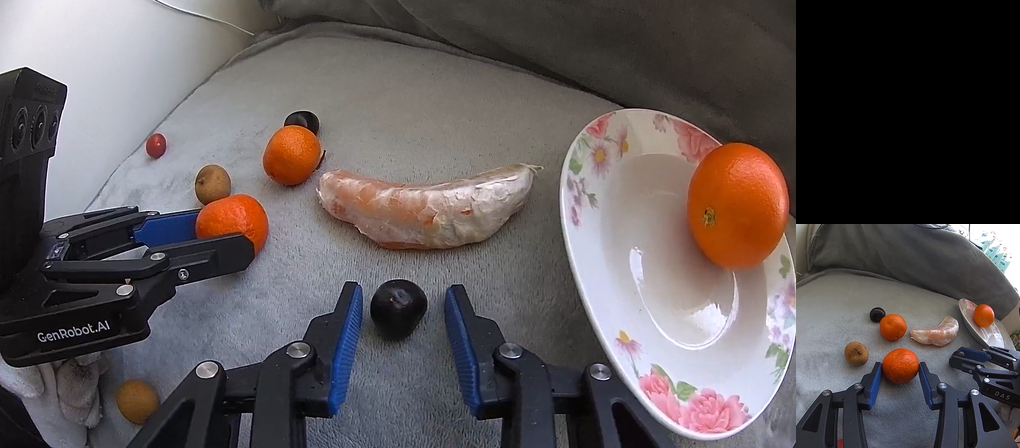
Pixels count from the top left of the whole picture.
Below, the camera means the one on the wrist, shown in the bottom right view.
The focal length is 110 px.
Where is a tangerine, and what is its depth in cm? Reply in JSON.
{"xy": [900, 368], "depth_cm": 10.2}
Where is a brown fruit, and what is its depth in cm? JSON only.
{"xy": [856, 353], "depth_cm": 10.7}
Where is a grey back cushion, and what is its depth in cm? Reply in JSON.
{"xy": [902, 253], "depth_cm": 20.1}
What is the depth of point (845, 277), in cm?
22.1
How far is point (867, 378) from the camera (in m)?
0.089
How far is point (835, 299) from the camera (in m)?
0.171
